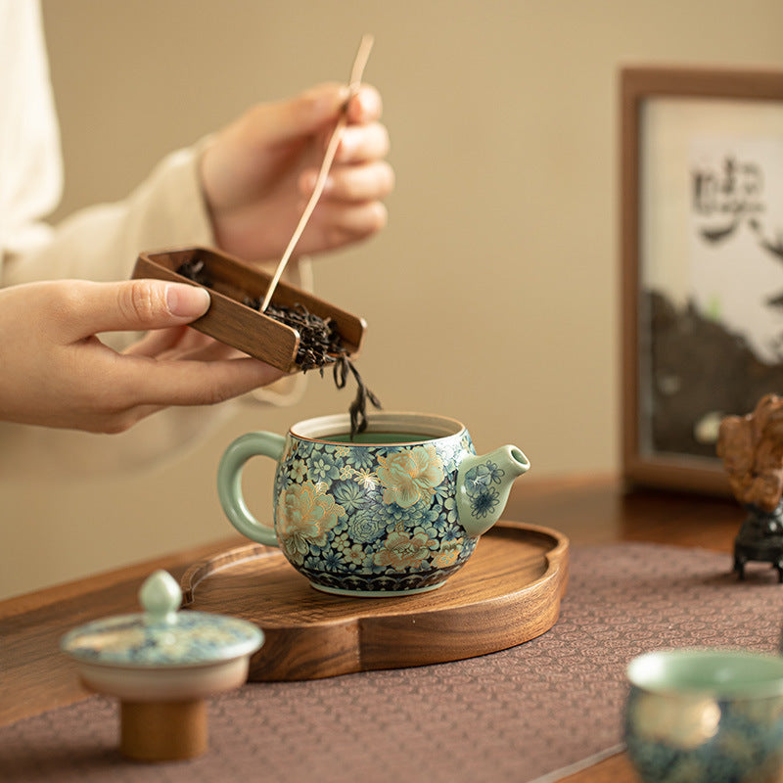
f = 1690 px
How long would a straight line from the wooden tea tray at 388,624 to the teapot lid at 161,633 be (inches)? Roughly 4.9 in.
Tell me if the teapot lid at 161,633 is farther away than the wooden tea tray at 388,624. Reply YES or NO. NO
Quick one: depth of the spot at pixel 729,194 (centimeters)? 96.8 cm, roughly.
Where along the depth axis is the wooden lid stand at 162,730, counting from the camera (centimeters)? Looks like 58.1 cm.
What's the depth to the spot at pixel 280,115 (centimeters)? Roughly 97.9 cm from the viewpoint.
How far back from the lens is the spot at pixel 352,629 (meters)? The depth is 0.657 m.
